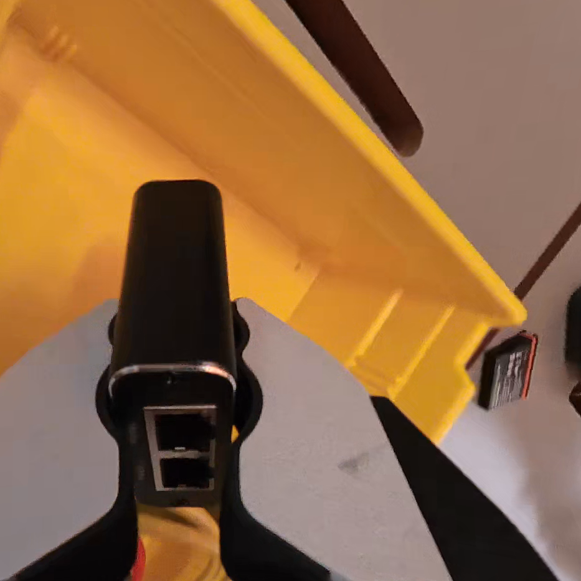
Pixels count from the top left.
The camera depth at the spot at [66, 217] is 198 millimetres.
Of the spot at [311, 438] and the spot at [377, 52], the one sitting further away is the spot at [377, 52].
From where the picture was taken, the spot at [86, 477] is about 69 millimetres away.
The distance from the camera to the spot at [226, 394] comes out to 84 millimetres.
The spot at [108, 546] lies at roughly 63 millimetres from the camera.
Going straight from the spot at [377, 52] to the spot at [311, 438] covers 237 millimetres.
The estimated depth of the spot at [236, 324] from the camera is 119 millimetres.
